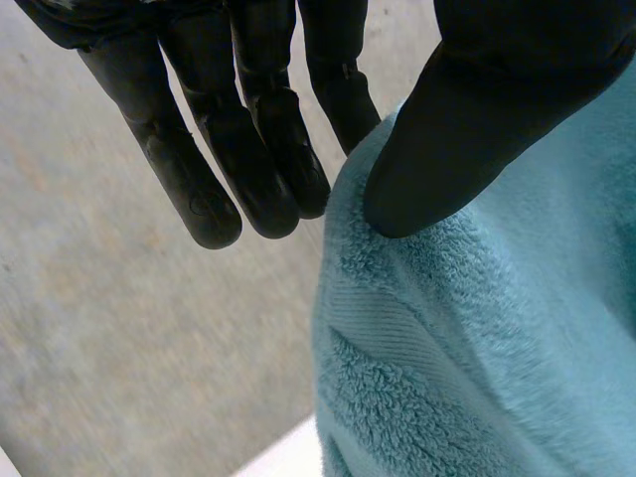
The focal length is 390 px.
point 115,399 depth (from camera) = 607mm
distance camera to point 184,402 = 636mm
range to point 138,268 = 629mm
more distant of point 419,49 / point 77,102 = Point 419,49
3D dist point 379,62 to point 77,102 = 553mm
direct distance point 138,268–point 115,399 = 207mm
